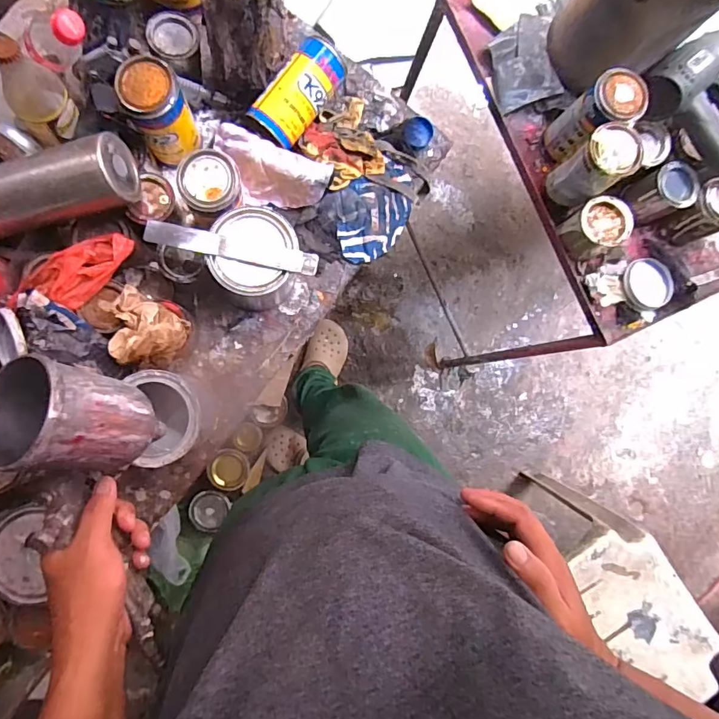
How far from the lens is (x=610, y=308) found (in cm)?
76.8

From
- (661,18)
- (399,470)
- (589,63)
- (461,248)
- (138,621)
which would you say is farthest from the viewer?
(461,248)

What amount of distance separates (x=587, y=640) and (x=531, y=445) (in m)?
1.18

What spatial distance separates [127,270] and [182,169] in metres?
0.17

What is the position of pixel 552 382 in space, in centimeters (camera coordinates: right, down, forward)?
(58.1, 6.7, 151.1)

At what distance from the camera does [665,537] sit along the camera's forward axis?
1.55 meters

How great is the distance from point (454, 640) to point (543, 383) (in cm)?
133.6

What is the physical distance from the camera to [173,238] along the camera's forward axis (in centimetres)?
53.0

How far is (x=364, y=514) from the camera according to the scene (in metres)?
0.35

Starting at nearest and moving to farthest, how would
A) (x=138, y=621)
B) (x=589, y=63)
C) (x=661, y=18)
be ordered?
(x=138, y=621), (x=661, y=18), (x=589, y=63)

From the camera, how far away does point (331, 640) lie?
28.0cm

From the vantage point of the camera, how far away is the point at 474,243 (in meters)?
1.52

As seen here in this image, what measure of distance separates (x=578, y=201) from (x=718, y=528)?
4.510ft

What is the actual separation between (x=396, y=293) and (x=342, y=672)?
125.8 centimetres

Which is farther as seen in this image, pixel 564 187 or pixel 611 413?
pixel 611 413

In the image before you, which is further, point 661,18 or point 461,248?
point 461,248

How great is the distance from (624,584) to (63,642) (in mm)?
1085

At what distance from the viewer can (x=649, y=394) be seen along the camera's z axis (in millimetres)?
1584

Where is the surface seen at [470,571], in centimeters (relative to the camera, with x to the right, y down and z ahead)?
(6.8, 13.1, 30.9)

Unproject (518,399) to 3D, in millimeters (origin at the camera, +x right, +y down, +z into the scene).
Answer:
(469, 118, 1480)

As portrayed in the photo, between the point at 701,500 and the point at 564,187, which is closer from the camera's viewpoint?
the point at 564,187

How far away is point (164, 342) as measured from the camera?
0.54 meters

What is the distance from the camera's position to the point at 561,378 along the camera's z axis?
4.979 ft
